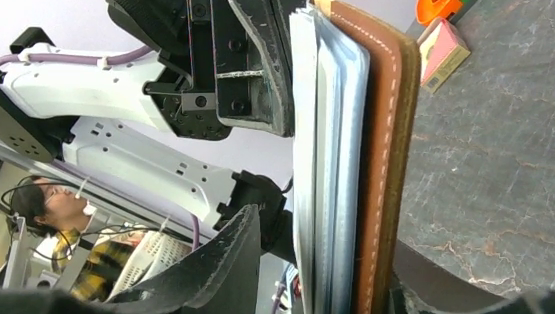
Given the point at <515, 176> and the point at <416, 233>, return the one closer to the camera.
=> point at <515, 176>
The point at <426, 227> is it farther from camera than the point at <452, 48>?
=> nope
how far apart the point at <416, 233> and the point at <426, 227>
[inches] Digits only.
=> 0.6
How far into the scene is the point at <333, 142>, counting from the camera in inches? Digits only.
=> 3.1
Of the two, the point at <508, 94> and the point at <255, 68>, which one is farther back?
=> point at <508, 94>
